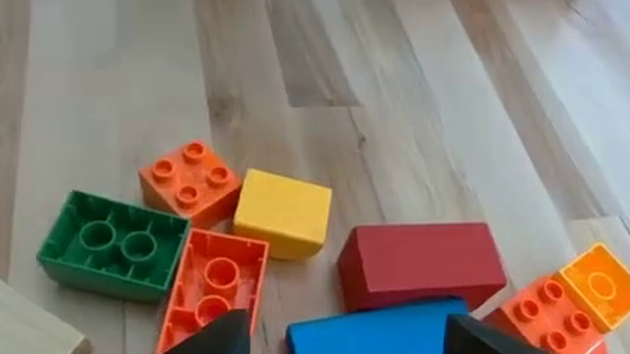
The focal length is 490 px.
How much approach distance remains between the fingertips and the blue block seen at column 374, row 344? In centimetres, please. 6.7 cm more.
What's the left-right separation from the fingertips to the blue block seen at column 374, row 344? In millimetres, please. 15 mm to the right or so.
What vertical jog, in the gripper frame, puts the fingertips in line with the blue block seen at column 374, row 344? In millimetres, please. It's 44 mm down.
